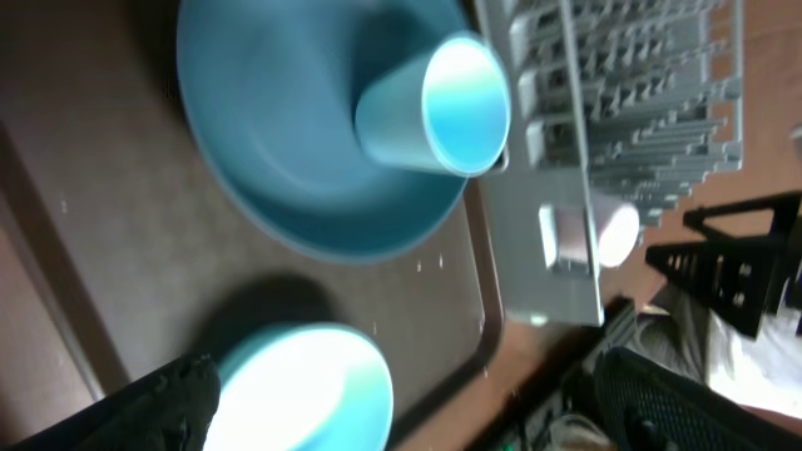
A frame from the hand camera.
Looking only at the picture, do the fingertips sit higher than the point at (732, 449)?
yes
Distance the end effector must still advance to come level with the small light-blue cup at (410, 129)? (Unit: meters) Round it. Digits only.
0.16
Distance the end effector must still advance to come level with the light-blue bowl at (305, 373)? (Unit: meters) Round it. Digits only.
0.13
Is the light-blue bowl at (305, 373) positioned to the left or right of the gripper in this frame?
left
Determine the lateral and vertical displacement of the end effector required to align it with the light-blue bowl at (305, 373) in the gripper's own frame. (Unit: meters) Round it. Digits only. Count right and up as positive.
[-0.07, -0.14]
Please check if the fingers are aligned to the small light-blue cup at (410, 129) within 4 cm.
yes
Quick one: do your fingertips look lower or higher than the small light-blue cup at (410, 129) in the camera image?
lower
